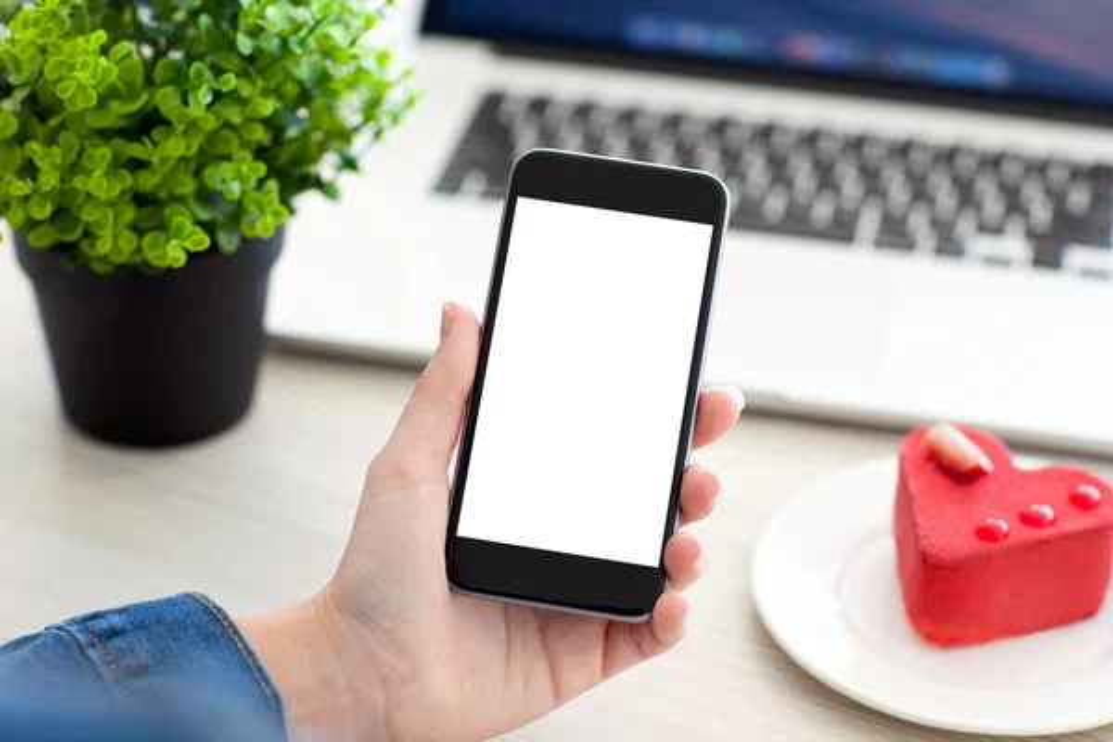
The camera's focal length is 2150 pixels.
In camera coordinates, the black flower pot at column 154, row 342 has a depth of 75 cm.
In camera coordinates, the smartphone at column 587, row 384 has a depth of 67 cm.
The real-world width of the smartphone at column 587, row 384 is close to 7 cm.
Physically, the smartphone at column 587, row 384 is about 14 cm in length.
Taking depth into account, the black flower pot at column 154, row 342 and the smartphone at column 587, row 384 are 17 cm apart.
